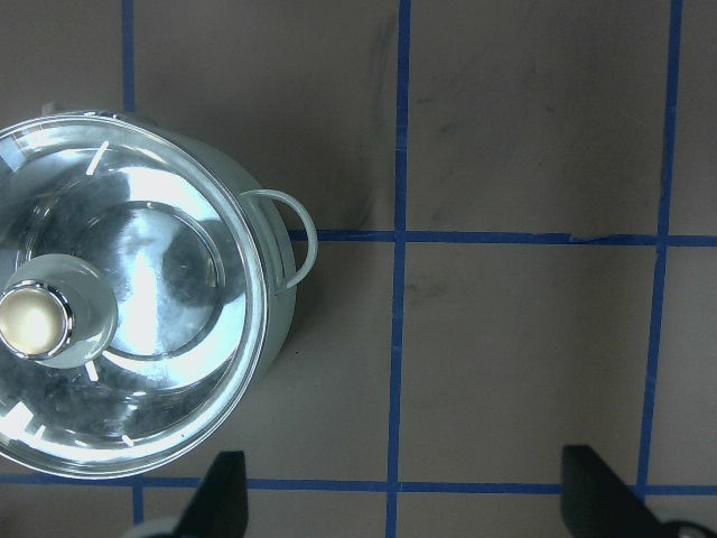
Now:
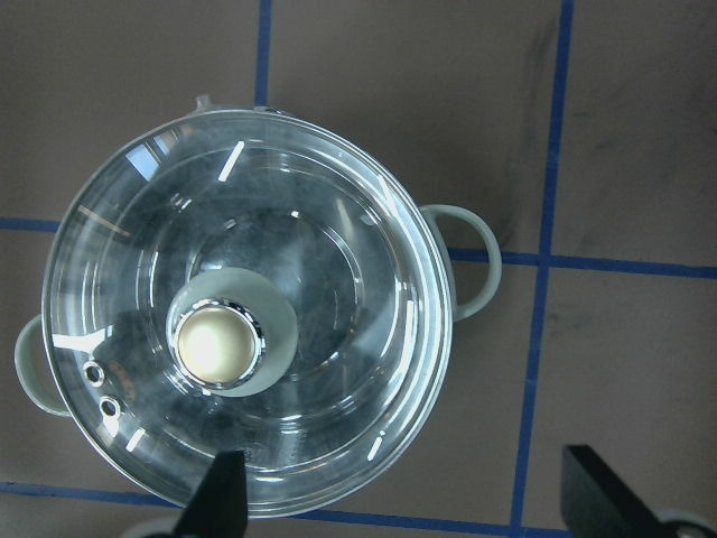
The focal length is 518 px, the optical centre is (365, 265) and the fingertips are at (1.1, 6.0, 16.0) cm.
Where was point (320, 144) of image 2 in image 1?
[146, 142]
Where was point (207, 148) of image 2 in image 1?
[49, 152]
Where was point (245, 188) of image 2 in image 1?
[103, 187]
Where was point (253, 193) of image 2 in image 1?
[112, 191]
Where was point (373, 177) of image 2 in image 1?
[193, 168]
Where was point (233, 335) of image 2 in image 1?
[47, 313]
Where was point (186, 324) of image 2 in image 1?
[6, 301]
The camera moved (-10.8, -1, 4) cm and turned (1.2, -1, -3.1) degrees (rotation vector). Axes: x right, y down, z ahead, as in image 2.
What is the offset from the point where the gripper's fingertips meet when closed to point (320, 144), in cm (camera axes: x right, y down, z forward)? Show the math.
In image 1: (146, 142)
Lens distortion: small
With the camera's turn undone = (146, 142) rotated by (-1.2, 1, 3.1) degrees = (164, 143)
Shift in x = 164 − 320 = -156 px
Pixels from centre = 164 − 365 = -201 px
Depth = (focal length × move right − pixels from centre × move ahead) ÷ shift = (518 × (-10.8) − (-201) × 4) ÷ (-156) = (-5594.4 − (-804)) ÷ (-156) = -4790.4 ÷ (-156) = 30.7 cm
Right of the camera = (x − centre x) × depth ÷ focal length = (320 − 365) × 30.7 ÷ 518 = -2.7 cm
Down from the camera = (y − centre y) × depth ÷ focal length = (144 − 265) × 30.7 ÷ 518 = -7.2 cm
From the fingertips = (right, down, depth) − fingertips = (-2.7, -7.2, 30.7) − (1.1, 6.0, 16.0) = (-3.8, -13.2, 14.7) cm
Is that point where the fingertips would close? no
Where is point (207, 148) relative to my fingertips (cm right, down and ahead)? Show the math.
In image 1: (49, 152)
Lens distortion: small
With the camera's turn undone = (49, 152) rotated by (-1.2, 1, 3.1) degrees = (69, 148)
Shift in x = 69 − 207 = -138 px
Pixels from centre = 69 − 365 = -296 px
Depth = (focal length × move right − pixels from centre × move ahead) ÷ shift = (518 × (-10.8) − (-296) × 4) ÷ (-138) = (-5594.4 − (-1184)) ÷ (-138) = -4410.4 ÷ (-138) = 32.0 cm
Right of the camera = (x − centre x) × depth ÷ focal length = (207 − 365) × 32.0 ÷ 518 = -9.8 cm
Down from the camera = (y − centre y) × depth ÷ focal length = (148 − 265) × 32.0 ÷ 518 = -7.2 cm
From the fingertips = (right, down, depth) − fingertips = (-9.8, -7.2, 32.0) − (1.1, 6.0, 16.0) = (-10.9, -13.2, 16.0) cm
Is that point where the fingertips would close? no
